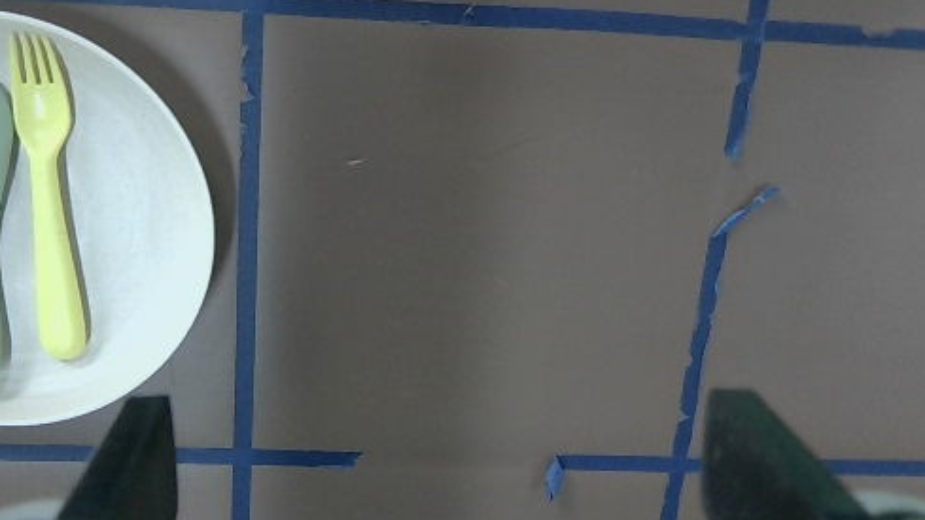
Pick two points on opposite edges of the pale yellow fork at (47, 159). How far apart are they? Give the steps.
Actual size ≈ 15.6 cm
Opposite edges: (38, 35), (62, 359)
Size in pixels = √((62 - 38)² + (359 - 35)²) = 325 px
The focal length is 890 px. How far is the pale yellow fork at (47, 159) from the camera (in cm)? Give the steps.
Depth = focal length · actual size / size in pixels = 890 · 15.6 / 325 = 42.7 cm
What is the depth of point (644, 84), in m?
0.43
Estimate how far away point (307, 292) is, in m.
0.45
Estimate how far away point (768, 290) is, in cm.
46.0
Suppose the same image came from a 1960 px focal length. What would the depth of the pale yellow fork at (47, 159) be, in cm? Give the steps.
Depth = focal length · actual size / size in pixels = 1960 · 15.6 / 325 = 94.1 cm
